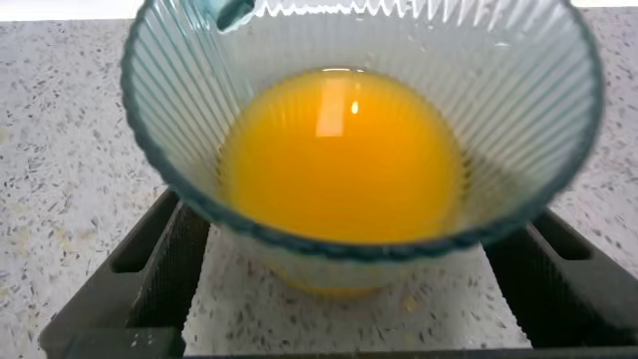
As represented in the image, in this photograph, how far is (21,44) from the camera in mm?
216

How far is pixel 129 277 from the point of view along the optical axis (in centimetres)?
7.2

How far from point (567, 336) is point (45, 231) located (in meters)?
0.205

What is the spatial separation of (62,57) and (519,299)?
27.6cm

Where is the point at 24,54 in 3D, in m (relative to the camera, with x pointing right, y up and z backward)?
(-0.191, 0.082, -0.212)

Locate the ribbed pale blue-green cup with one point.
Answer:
[189, 130]

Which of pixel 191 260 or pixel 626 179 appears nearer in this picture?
pixel 191 260

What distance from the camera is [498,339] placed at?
0.129 meters

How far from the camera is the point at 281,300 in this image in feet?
0.454

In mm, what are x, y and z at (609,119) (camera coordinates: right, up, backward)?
(164, 33, -177)

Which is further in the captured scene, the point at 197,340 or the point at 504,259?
the point at 197,340

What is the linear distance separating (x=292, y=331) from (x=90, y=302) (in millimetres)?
85

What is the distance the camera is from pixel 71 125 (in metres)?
0.184

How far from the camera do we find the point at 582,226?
0.491ft

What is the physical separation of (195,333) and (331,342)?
0.056 meters

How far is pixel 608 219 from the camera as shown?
151 mm

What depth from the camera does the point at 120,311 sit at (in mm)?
65

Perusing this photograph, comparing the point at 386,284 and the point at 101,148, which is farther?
the point at 101,148
